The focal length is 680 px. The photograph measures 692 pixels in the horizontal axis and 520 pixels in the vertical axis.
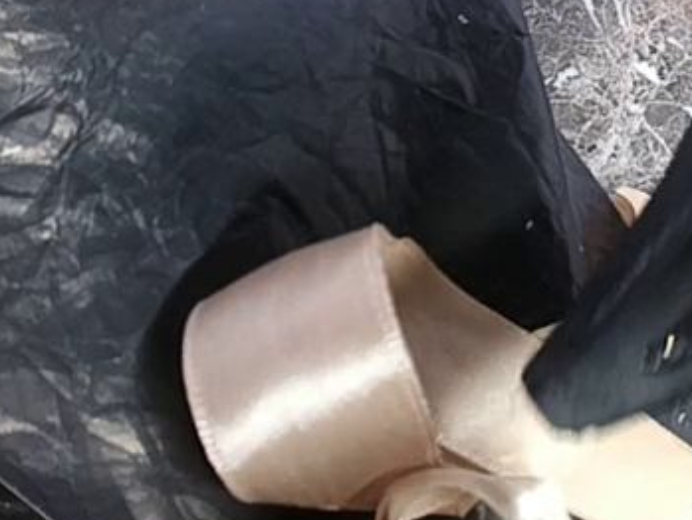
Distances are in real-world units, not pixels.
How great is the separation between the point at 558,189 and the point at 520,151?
11 millimetres

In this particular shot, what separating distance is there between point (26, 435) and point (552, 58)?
255mm

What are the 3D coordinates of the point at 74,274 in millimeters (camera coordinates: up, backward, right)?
(-2, -86, -36)

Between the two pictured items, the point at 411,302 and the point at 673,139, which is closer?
the point at 411,302

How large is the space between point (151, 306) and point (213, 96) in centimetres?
3.6

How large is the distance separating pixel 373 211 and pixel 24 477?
0.233ft

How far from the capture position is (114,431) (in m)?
0.082

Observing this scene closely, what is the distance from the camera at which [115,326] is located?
0.287 feet

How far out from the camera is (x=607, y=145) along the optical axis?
0.260m

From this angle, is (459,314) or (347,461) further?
(459,314)

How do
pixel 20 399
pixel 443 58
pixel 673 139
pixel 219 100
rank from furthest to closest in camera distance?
1. pixel 673 139
2. pixel 443 58
3. pixel 219 100
4. pixel 20 399

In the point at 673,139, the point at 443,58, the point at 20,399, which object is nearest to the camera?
the point at 20,399

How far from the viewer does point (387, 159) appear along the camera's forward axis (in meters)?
0.119

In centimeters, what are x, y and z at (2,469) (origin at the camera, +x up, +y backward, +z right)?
(-2.6, -7.3, -4.2)

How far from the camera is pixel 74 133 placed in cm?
9.2

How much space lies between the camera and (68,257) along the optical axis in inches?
3.38

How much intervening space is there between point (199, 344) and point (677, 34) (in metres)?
0.301

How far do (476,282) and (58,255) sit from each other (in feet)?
0.240

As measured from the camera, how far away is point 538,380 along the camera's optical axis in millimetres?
81

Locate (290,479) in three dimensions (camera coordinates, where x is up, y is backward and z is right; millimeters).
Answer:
(-27, -81, -7)

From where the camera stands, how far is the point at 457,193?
123mm

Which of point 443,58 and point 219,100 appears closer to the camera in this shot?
point 219,100

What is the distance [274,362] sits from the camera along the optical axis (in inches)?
3.14
